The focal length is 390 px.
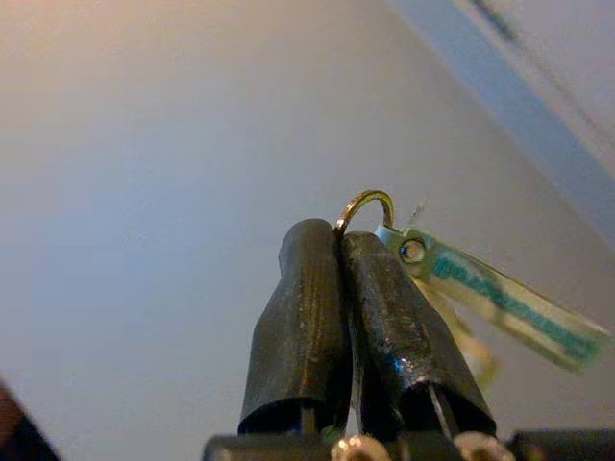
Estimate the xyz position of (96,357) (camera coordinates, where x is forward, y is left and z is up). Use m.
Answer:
(0.471, 0.256, -0.161)

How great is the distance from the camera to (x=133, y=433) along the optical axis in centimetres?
45.2

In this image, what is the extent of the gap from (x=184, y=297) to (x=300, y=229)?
0.462 m

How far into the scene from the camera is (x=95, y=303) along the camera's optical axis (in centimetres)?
49.0

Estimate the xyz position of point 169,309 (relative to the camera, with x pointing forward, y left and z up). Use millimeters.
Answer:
(507, 180, -110)

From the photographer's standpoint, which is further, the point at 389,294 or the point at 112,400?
the point at 112,400

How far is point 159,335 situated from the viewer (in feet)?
1.623

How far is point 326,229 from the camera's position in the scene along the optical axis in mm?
92

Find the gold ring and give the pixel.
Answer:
[366,206]

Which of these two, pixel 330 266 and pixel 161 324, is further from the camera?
pixel 161 324

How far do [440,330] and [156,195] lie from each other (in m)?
0.538

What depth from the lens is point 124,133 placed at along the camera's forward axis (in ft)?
1.821

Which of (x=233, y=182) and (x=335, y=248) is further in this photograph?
(x=233, y=182)

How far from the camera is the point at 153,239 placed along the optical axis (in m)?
0.528

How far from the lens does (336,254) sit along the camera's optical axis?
0.273ft

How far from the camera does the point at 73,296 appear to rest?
48.7cm

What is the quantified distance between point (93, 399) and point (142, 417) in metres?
0.060

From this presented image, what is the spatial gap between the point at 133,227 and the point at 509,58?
690 millimetres
